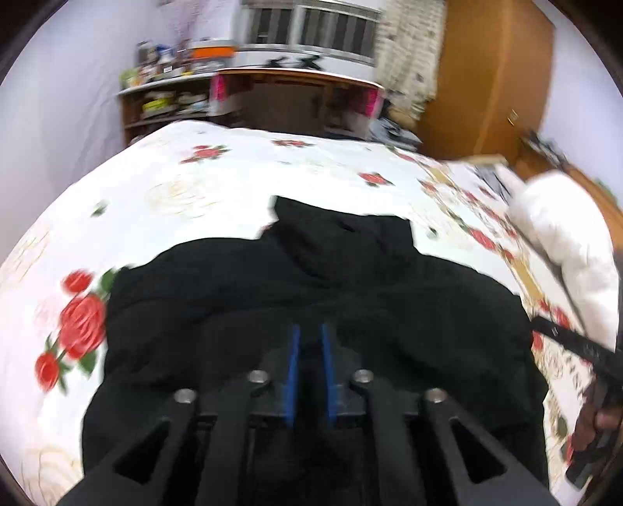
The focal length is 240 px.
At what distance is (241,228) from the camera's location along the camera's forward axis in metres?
0.381

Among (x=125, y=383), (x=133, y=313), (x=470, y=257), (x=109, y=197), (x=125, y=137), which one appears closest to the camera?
(x=125, y=383)

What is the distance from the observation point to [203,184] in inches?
18.46

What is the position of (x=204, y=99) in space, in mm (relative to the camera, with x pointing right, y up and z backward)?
(-645, 1042, -1122)

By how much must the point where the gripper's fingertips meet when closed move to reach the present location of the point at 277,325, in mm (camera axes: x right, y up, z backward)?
(-23, -10, -50)

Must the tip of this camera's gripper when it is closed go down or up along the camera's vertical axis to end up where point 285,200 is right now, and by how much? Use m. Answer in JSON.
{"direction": "up", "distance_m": 0.122}

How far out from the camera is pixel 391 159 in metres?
0.856

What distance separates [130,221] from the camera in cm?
33.0

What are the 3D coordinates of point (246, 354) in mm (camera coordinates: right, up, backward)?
(-43, -60, -156)

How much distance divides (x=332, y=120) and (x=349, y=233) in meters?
1.362

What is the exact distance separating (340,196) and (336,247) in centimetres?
28.5

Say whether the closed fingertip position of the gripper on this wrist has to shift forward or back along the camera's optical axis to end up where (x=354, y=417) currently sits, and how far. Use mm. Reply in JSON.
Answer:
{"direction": "back", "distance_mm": 68}

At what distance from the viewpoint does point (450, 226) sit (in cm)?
51.7

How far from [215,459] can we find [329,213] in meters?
0.328

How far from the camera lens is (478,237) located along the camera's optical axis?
516 millimetres

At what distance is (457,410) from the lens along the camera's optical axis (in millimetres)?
55

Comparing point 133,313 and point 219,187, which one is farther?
point 219,187

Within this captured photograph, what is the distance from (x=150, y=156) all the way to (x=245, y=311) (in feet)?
2.006

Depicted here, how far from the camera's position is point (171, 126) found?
713mm

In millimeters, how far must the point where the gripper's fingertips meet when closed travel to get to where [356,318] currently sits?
77

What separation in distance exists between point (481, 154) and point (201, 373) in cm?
152.6

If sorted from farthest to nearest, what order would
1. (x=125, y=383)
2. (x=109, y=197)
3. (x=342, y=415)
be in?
(x=109, y=197)
(x=125, y=383)
(x=342, y=415)

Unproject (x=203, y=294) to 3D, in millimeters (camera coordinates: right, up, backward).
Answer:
(-93, -24, -197)

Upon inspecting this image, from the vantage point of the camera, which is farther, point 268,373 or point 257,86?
point 257,86

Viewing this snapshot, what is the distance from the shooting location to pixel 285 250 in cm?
26.6

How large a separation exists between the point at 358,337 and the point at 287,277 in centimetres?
9.7

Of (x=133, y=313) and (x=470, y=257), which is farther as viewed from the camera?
(x=470, y=257)
